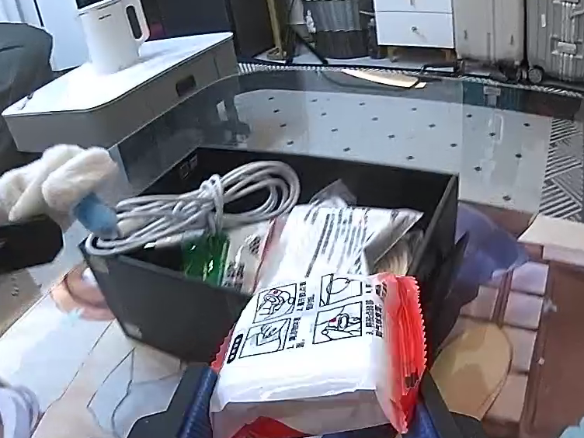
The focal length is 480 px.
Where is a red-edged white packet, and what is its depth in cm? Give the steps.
Position in the image: (329, 353)
Edge pixels: (219, 377), (425, 343)
Apparent size = sqrt((425 - 219)**2 + (377 - 343)**2) = 209 px
Physical size ~ 5.2 cm
Depth = focal length * physical size / apparent size = 480 * 5.2 / 209 = 11.9 cm
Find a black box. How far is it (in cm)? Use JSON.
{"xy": [182, 315], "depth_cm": 23.0}
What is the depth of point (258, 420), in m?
0.11
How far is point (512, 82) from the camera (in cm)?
168.1
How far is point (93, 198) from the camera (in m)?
0.16
